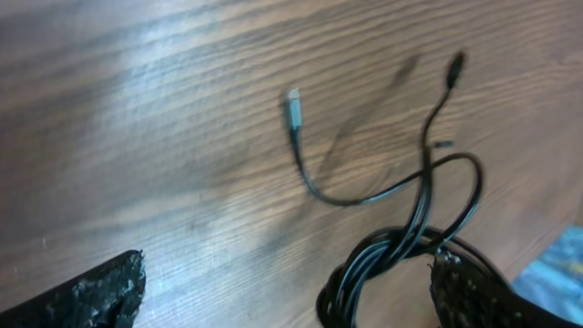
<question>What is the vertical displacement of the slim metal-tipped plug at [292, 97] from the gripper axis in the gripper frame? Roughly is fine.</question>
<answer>Just 18 mm up.</answer>
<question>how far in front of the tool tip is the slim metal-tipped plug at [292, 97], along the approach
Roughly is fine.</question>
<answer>Approx. 159 mm.</answer>
